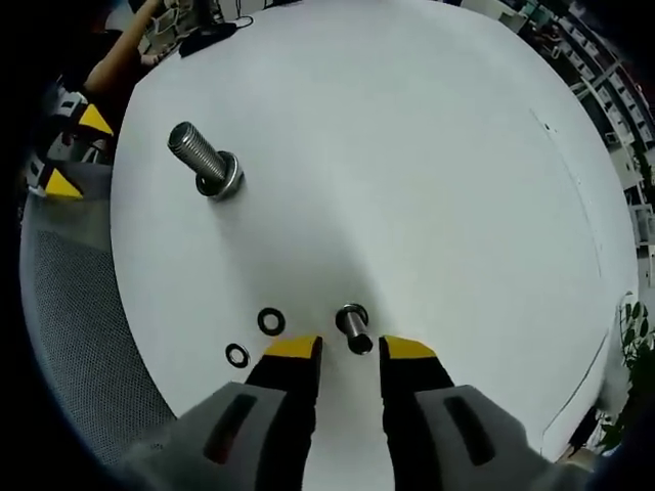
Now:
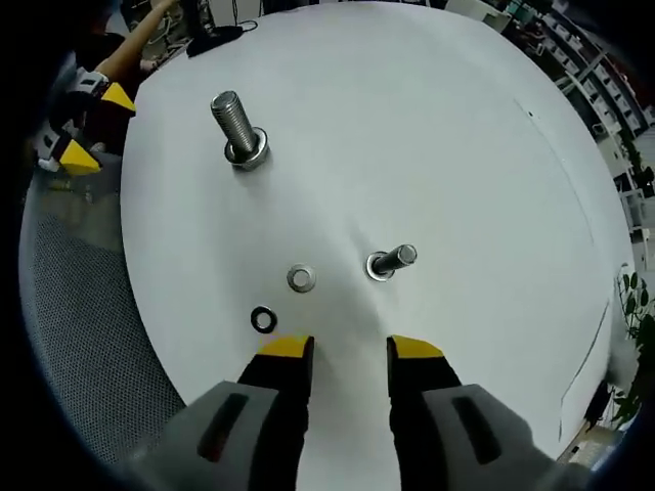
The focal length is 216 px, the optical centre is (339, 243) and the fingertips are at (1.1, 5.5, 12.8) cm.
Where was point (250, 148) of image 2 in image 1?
[221, 176]
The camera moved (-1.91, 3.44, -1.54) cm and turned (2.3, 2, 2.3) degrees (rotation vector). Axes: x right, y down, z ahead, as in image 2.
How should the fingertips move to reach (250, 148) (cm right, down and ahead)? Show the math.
Same point in image 1: (221, 176)
Lens distortion: too large to triangulate
Depth ≈ 14.0 cm
Right of the camera ≈ -6.7 cm
Down from the camera ≈ -7.0 cm
Offset = (right, down, depth) - fingertips = (-6.7, -7.0, 14.0) - (1.1, 5.5, 12.8) = (-7.8, -12.5, 1.2) cm
Between the fingers? no
